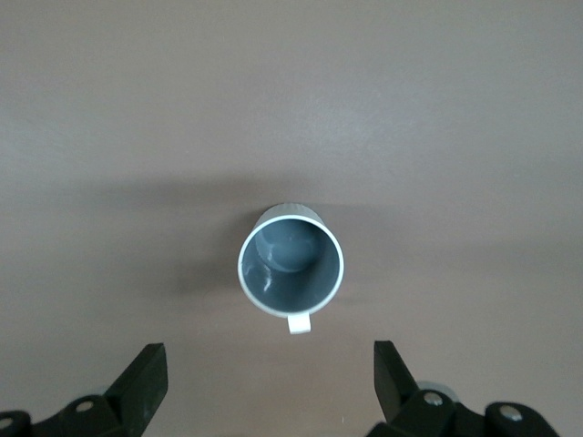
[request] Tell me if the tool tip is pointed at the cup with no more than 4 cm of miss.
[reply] Yes
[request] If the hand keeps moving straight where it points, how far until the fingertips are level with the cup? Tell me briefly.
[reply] 20.5 cm from the fingertips.
